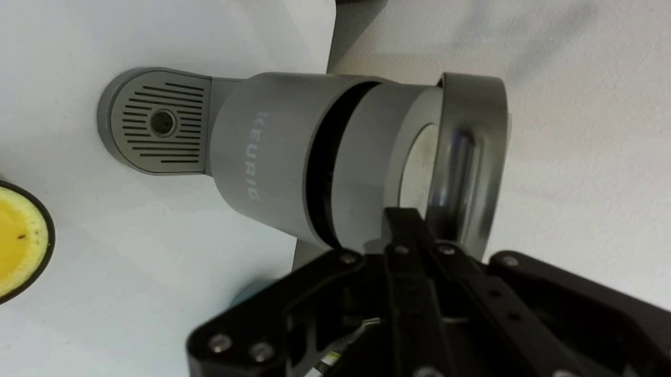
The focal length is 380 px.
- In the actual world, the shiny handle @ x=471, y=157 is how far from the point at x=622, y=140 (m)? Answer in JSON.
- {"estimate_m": 0.534}
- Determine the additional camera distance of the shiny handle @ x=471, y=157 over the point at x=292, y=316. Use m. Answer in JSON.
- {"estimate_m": 0.079}
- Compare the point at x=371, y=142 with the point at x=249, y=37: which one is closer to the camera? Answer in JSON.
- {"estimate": "point at x=371, y=142"}
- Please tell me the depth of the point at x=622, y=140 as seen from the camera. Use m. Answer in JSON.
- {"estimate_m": 0.565}
